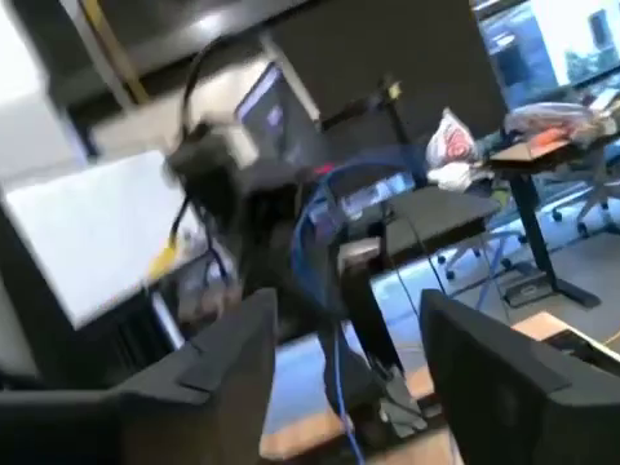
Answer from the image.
Point (465,200) is at a depth of 1.07 meters.
Straight-line distance, point (165,331) to point (465,200): 2.65 meters.
Compared with point (103,315), point (320,69) is farther from the lens by 0.62 meters.
Point (134,202) is at a depth of 2.82 meters.
The z-distance from the camera to point (349,21) is 3.13 meters.
Along the camera's viewing axis, point (165,331) is 3.11 meters out.
